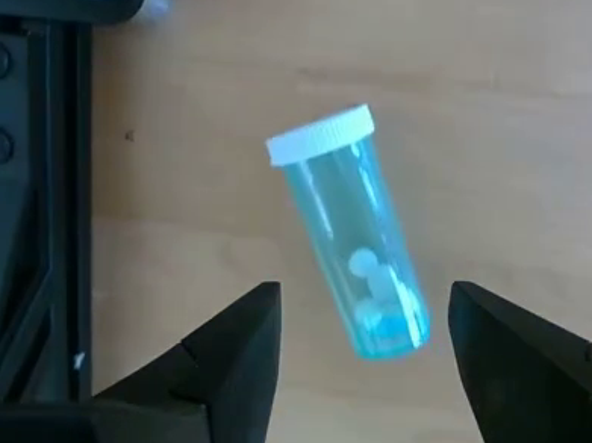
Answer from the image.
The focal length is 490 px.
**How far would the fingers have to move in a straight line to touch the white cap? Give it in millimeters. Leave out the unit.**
42

